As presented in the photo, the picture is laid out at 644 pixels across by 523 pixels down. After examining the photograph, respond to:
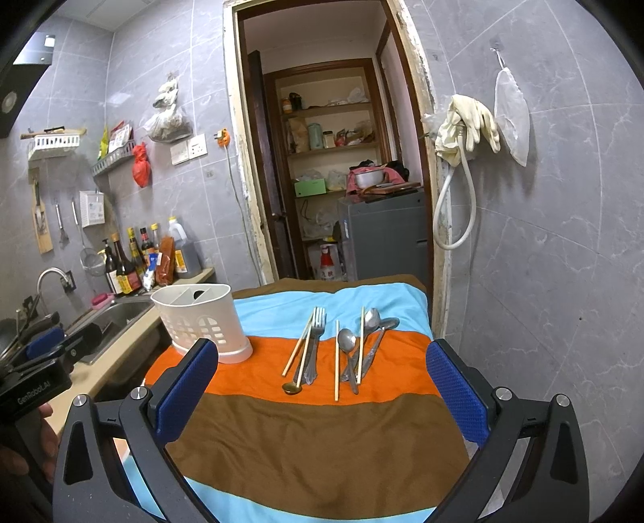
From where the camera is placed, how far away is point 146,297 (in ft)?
2.525

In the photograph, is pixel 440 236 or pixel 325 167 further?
pixel 325 167

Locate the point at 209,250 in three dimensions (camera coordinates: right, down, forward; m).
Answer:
(-0.455, -0.077, 0.955)

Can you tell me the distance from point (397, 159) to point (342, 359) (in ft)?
5.992

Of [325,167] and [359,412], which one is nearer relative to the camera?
[359,412]

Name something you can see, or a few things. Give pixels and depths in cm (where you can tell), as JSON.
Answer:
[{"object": "white slotted utensil caddy", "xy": [201, 322], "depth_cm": 36.6}, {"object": "fork", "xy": [316, 342], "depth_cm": 42.4}, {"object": "striped cloth", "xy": [322, 443], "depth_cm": 23.4}, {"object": "tiled wall", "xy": [543, 282]}, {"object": "gold spoon", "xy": [293, 387], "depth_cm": 32.8}]

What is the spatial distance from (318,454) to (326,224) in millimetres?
1987

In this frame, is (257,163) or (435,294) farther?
(435,294)

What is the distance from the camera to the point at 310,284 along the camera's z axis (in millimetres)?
628

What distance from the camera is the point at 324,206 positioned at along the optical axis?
2.106 m

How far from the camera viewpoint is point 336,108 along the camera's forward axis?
1.828m

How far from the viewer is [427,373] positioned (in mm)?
308

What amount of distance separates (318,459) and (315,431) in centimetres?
4.1

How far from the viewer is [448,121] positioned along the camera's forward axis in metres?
0.618

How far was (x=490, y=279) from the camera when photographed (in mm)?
741

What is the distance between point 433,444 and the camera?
20.0cm

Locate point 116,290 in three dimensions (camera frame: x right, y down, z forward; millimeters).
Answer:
(-881, 93, 800)

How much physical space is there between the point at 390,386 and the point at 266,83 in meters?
2.315
